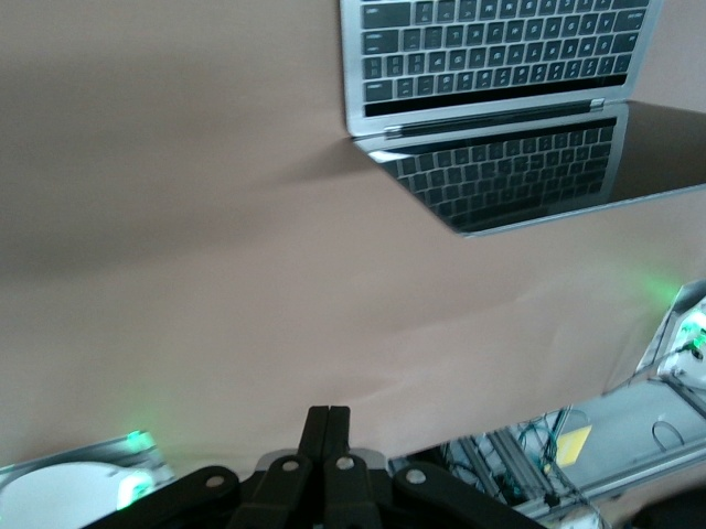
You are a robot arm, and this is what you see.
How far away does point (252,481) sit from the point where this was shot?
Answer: 11.9 cm
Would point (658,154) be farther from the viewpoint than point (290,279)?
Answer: No
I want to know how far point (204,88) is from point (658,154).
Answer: 32.6 cm
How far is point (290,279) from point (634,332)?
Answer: 62.4 cm
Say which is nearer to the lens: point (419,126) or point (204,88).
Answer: Point (204,88)
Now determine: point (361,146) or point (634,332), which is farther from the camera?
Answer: Point (634,332)
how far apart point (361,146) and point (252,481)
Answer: 30.7 cm
